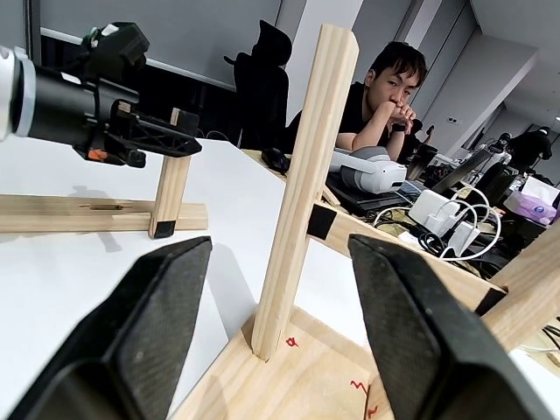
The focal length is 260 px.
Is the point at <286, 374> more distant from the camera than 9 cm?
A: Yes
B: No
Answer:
A
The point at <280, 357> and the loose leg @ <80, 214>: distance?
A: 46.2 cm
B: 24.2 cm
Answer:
B
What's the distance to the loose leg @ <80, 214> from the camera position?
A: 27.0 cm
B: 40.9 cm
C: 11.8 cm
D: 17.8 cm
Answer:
A
